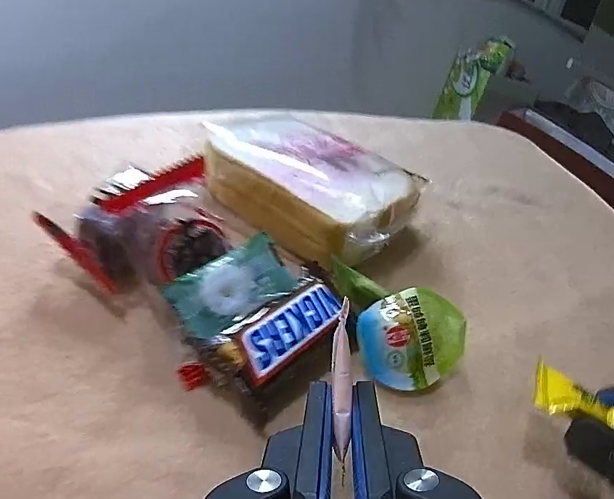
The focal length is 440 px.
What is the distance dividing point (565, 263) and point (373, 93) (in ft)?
2.285

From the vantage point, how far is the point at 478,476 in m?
0.140

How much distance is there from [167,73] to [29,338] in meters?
0.631

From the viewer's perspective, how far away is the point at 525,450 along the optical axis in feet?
0.496

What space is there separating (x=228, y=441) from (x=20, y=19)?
2.282ft

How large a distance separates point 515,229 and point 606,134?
100.0 cm

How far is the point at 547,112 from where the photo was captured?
3.135 ft

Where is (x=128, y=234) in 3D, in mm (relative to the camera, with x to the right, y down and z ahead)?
(-69, -7, 160)

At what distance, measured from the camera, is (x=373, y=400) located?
0.109 meters

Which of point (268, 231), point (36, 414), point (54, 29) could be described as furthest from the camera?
point (54, 29)

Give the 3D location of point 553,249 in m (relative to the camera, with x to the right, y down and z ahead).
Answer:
(0.179, -0.002, 0.286)

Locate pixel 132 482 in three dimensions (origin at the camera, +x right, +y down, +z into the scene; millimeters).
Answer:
(-57, 72, 117)

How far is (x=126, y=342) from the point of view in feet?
0.524

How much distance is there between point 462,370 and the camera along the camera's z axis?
7.17 inches

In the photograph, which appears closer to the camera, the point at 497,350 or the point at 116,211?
the point at 116,211

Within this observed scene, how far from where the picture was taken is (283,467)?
3.38 inches

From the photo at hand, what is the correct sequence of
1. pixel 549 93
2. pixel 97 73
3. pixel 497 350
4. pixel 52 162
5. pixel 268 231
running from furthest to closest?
pixel 549 93 > pixel 97 73 > pixel 52 162 > pixel 268 231 > pixel 497 350

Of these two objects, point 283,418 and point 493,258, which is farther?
point 493,258

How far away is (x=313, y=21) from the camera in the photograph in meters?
0.722

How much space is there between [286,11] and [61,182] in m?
0.603

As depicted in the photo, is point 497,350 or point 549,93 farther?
point 549,93

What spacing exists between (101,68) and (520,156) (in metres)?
0.623

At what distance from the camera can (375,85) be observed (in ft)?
2.849
